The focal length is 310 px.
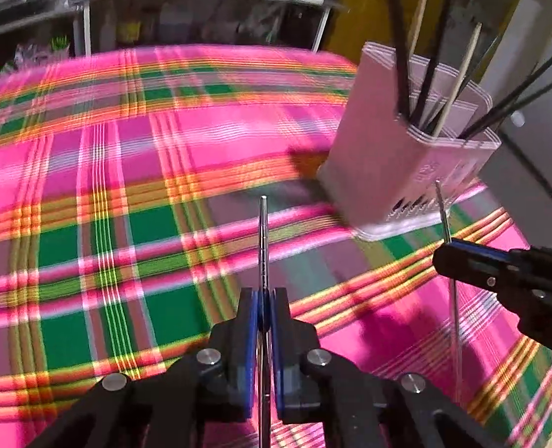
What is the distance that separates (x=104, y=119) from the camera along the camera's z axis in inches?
11.33

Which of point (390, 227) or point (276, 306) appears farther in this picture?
point (390, 227)

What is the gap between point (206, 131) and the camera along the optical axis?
0.307 meters

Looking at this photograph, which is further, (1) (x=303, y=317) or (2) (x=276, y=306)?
(1) (x=303, y=317)

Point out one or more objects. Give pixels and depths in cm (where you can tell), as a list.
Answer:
- thin metal chopstick (263, 238)
- pink utensil holder (388, 149): 21.4 cm
- plaid tablecloth (71, 219): 20.5 cm

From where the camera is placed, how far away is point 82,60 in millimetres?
385

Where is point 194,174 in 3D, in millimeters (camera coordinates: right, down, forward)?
(-73, -45, 265)

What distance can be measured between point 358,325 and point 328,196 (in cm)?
12.7

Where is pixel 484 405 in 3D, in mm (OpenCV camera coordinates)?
(181, 156, 180)

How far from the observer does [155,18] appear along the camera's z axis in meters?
1.104

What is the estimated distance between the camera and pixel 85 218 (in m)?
0.209

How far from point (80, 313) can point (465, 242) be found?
0.809 feet

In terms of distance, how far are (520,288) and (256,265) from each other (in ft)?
0.571

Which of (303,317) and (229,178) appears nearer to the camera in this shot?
(303,317)

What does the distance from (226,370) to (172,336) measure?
0.114 meters

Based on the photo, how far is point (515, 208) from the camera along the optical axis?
90.9 cm

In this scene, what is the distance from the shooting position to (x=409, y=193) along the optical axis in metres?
0.237

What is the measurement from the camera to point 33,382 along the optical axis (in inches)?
4.94
